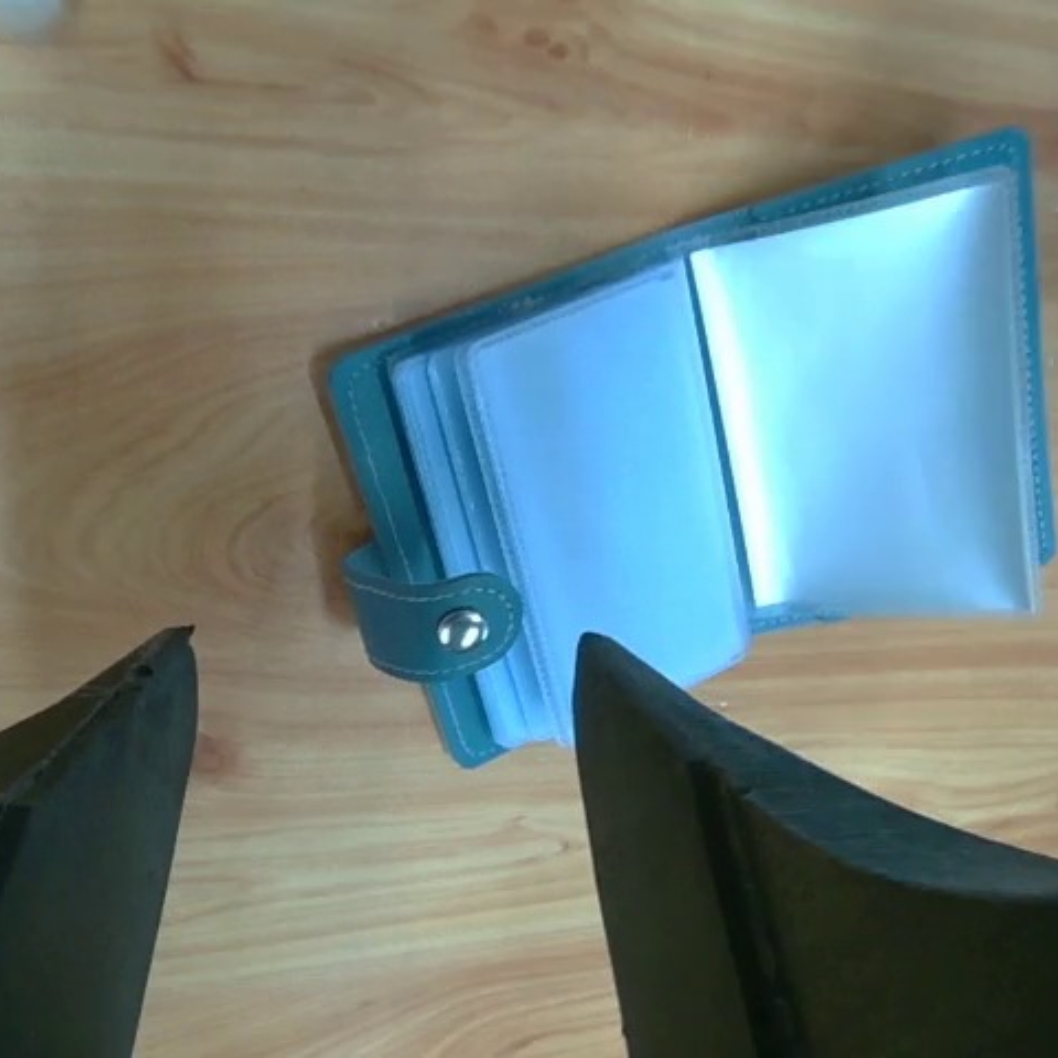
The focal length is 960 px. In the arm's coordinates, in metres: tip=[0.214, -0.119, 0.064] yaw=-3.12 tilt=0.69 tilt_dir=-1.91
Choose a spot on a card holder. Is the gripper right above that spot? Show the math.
Card holder: at (695, 450)
Where the gripper would land: (304, 551)
Gap right in the image ≈ 0.084 m
Gap up in the image ≈ 0.022 m
Image right, in the arm's axes = (cos(yaw), sin(yaw)) = (cos(-3.12), sin(-3.12)) = (-1.000, -0.022)
Image up, in the arm's axes = (-sin(yaw), cos(yaw)) = (0.022, -1.000)
Move = gap right * image right + gap up * image up = 0.084 * (-1.000, -0.022) + 0.022 * (0.022, -1.000) = (-0.084, -0.024) m
Goal = tip + move = (0.214, -0.119) + (-0.084, -0.024) = (0.130, -0.143) m
Length of the move = sqrt((-0.084)^2 + (-0.024)^2) = 0.087 m
Lined up (within 0.02 m)? 0.087 >= 0.02, so no
